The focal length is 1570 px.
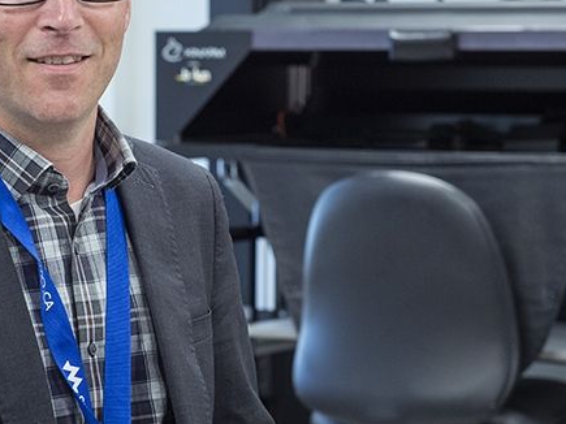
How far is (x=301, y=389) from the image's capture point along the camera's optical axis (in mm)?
2827

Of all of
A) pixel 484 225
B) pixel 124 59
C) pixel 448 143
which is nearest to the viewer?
pixel 484 225

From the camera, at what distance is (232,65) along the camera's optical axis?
10.4ft

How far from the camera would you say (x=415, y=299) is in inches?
107

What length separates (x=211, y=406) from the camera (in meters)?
1.39

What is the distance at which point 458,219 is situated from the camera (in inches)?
106

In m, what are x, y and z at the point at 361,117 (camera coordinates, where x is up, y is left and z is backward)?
(0.21, -0.17, -3.48)

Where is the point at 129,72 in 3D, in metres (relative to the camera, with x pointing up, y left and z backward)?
(0.47, 0.51, -5.22)

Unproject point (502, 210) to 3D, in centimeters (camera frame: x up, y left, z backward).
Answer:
(0, -38, -275)

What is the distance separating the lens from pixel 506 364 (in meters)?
2.71

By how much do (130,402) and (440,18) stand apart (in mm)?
1840

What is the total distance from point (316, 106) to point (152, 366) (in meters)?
2.20

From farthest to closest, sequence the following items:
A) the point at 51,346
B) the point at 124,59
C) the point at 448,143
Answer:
the point at 124,59
the point at 448,143
the point at 51,346

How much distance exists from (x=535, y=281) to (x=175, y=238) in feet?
4.66

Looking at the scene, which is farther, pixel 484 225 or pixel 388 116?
pixel 388 116

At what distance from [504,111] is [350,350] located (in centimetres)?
82

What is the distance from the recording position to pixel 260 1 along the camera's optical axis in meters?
3.52

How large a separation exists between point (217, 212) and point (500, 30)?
4.87 feet

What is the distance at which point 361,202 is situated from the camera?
2.74 metres

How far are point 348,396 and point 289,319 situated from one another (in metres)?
0.64

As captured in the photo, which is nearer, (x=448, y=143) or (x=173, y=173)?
(x=173, y=173)

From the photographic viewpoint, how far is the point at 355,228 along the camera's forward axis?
2.75 meters

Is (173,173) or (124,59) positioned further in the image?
(124,59)
